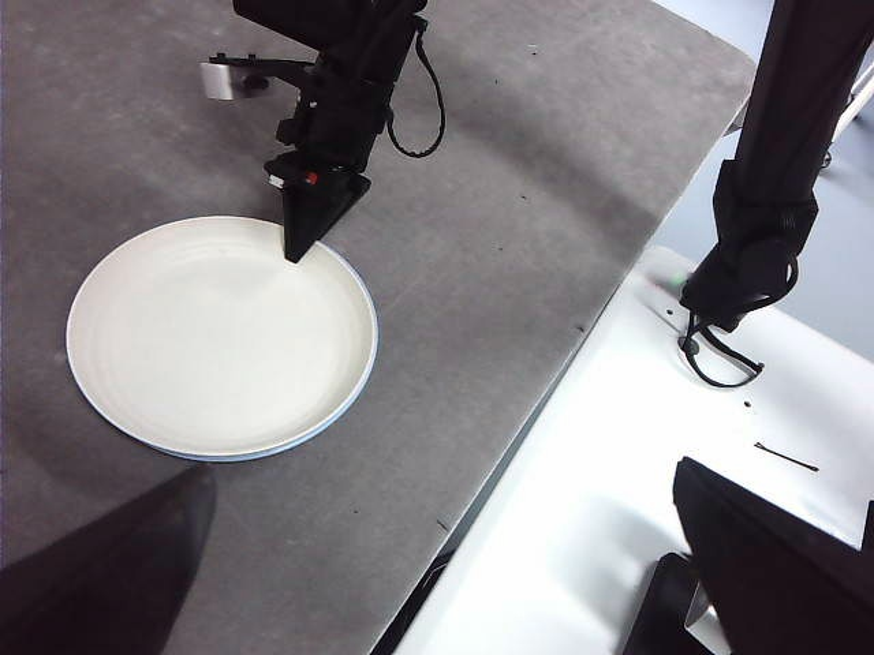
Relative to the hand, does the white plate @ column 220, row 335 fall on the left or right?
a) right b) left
b) left
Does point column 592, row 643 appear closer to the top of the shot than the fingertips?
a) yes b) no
b) no
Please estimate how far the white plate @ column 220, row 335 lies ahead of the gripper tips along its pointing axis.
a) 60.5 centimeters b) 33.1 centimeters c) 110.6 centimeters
b) 33.1 centimeters
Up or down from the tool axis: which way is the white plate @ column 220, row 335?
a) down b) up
a) down
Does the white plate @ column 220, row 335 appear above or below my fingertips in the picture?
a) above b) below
a) above
